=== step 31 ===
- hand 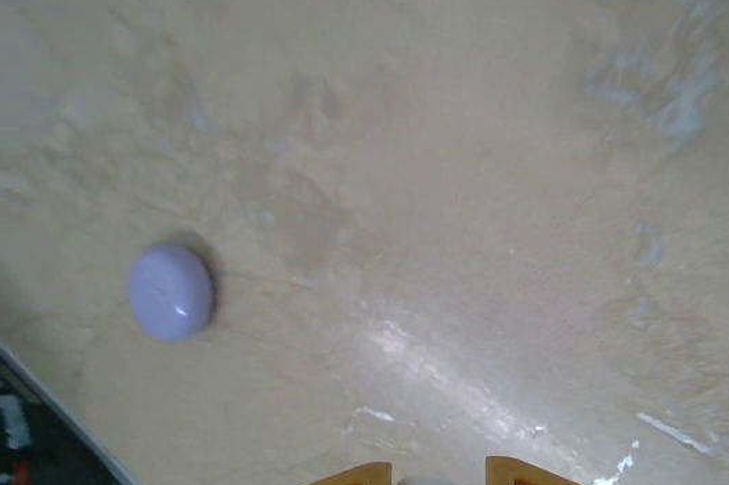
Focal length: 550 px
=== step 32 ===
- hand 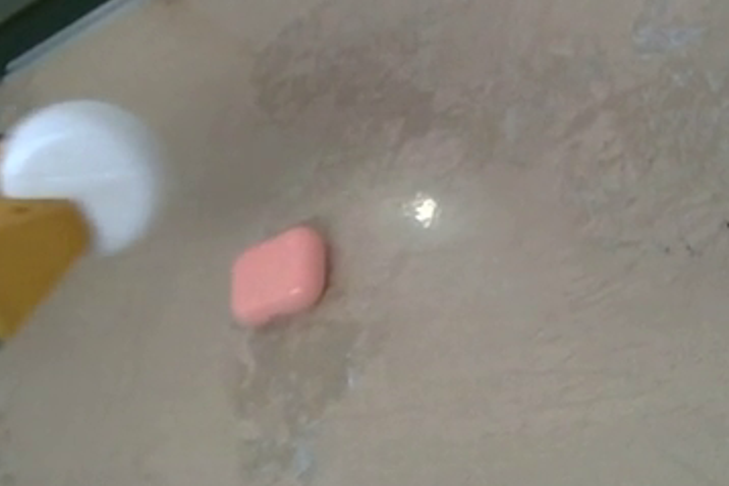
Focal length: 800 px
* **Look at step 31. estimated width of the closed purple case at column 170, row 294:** 4.5 cm
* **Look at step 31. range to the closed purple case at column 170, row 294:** 26.7 cm
